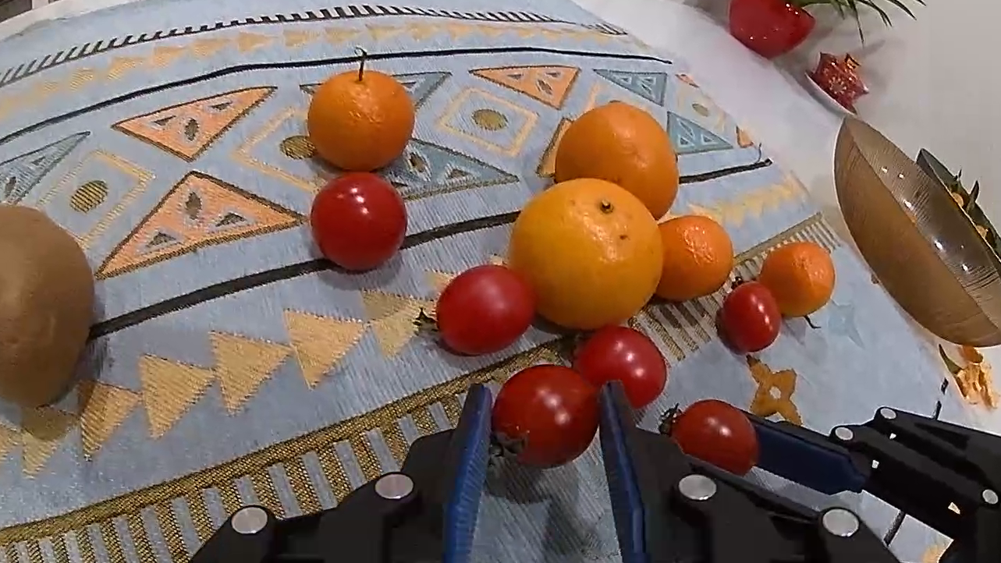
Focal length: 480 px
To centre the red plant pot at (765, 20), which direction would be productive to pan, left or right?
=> Right
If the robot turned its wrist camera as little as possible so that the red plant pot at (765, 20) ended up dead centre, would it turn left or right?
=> Right
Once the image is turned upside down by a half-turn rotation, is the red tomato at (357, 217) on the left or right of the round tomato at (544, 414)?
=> Right
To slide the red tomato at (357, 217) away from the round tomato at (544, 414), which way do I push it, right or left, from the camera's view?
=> Left
